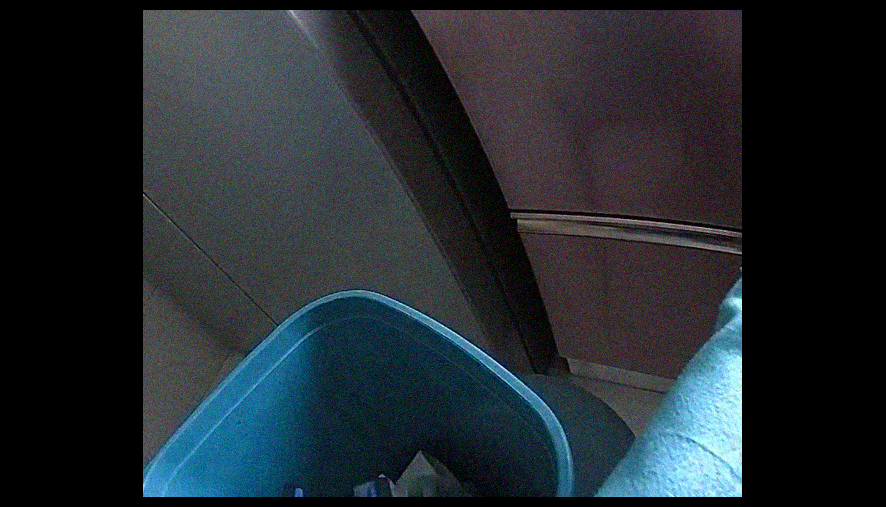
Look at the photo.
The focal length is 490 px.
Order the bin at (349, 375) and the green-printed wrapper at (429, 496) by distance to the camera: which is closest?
green-printed wrapper
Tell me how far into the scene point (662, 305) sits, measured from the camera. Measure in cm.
59.5
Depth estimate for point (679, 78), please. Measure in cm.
38.5
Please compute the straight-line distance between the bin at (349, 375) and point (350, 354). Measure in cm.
1.8
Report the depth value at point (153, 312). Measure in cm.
112.4
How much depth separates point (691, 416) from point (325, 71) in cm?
33.1
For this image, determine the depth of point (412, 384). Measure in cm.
25.2
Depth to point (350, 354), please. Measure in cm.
26.7
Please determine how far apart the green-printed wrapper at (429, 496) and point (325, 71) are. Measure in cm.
36.6
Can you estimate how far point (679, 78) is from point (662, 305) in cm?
30.9
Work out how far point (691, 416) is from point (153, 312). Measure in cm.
131.2
